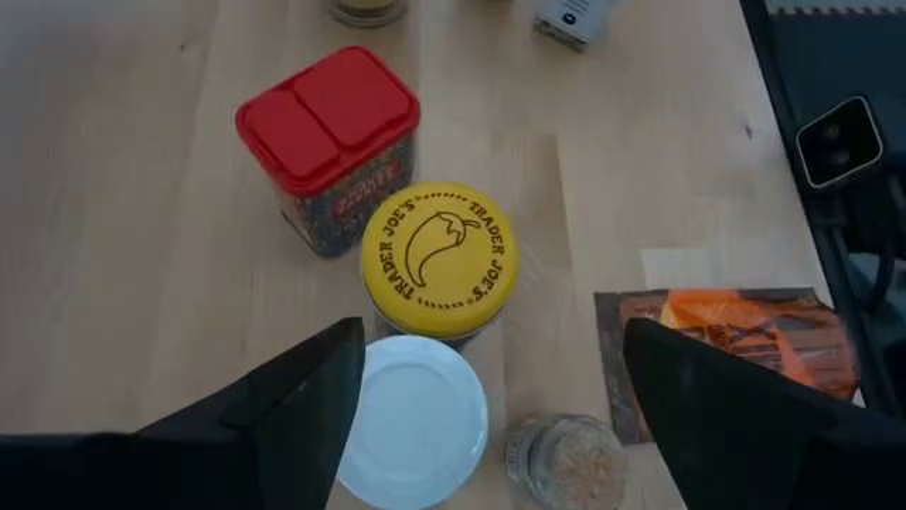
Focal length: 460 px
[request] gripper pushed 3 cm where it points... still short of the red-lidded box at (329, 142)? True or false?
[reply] true
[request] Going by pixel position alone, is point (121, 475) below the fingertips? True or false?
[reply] true
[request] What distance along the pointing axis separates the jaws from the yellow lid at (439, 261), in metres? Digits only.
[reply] 0.032
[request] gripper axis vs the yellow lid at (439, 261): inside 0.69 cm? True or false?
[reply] false
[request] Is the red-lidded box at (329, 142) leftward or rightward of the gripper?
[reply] left
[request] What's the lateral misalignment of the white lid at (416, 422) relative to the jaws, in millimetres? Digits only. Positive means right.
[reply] -21
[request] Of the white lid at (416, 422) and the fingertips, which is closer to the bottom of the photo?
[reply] the white lid at (416, 422)
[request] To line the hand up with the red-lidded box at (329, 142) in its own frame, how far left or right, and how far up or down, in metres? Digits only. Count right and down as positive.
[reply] [-0.059, -0.038]
